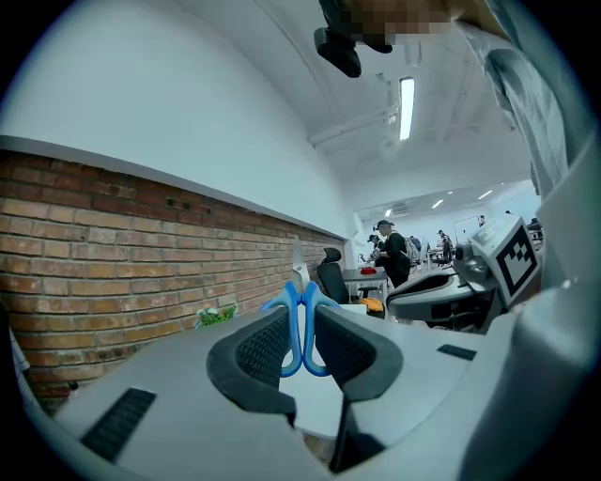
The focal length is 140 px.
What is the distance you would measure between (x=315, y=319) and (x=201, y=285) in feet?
2.268

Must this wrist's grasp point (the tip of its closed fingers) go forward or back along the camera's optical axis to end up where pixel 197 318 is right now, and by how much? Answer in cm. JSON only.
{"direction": "forward", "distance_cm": 39.9}

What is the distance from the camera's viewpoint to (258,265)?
36.37 inches

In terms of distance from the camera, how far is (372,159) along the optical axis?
3.008 meters

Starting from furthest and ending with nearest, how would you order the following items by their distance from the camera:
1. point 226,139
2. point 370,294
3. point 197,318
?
1. point 370,294
2. point 226,139
3. point 197,318

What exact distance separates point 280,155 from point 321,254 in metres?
1.350

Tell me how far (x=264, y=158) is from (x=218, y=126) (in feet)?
1.287

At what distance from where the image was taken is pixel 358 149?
8.871 feet

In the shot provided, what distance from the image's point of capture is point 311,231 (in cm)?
176.9

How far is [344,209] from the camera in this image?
10.724ft

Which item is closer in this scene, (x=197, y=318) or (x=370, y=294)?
(x=197, y=318)

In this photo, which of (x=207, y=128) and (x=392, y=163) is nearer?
(x=207, y=128)

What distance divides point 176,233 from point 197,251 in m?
0.131

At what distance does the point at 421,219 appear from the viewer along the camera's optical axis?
4.469 m

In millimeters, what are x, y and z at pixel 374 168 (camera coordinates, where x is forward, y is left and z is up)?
(3041, -1779, 1729)

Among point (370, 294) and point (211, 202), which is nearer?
point (211, 202)

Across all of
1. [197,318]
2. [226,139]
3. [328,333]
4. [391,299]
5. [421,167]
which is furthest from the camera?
[421,167]

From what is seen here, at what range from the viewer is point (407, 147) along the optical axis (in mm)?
2603

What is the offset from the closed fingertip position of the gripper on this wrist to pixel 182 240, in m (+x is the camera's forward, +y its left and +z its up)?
(0.418, 0.550, 0.047)

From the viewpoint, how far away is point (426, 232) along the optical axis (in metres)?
4.304

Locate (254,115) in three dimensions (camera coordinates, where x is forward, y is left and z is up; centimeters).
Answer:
(86.6, 37.7, 97.4)

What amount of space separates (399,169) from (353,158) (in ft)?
3.762

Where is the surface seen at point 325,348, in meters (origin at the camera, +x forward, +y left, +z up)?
(0.088, -0.017, -0.081)

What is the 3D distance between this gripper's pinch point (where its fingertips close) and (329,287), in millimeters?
1454

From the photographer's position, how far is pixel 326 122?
2074 millimetres

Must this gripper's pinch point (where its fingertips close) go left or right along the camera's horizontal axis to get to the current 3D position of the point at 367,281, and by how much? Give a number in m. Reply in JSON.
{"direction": "right", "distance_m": 0.830}

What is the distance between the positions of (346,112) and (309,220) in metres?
2.123
